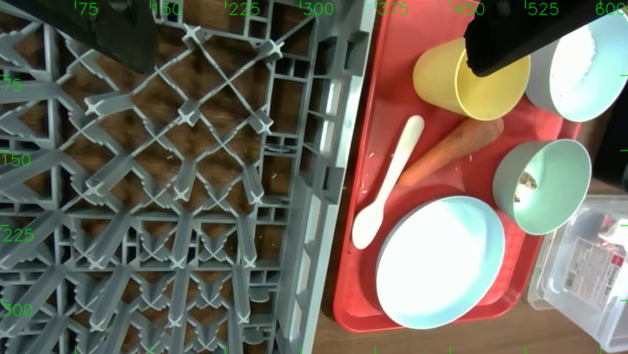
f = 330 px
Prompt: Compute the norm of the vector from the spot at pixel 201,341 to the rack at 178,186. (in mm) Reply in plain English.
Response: The real-world distance between the spot at pixel 201,341 and the rack at 178,186 is approximately 193 millimeters.

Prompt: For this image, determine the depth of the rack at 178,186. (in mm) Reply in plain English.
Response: The z-distance from the camera to the rack at 178,186 is 225 millimeters.

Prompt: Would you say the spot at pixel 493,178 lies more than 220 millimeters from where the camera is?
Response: Yes.

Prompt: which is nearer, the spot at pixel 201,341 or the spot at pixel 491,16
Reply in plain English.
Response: Of the spot at pixel 201,341 and the spot at pixel 491,16, the one in front from the camera's view is the spot at pixel 491,16.

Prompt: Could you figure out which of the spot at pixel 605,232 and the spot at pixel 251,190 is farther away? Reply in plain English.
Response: When the spot at pixel 605,232 and the spot at pixel 251,190 are compared by camera distance, the farther is the spot at pixel 605,232.

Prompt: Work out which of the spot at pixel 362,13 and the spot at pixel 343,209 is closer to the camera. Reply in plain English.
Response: Of the spot at pixel 362,13 and the spot at pixel 343,209, the camera is closer to the spot at pixel 362,13.

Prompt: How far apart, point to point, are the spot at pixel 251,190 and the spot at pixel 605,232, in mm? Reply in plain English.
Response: The distance of the spot at pixel 251,190 from the spot at pixel 605,232 is about 468 millimeters.

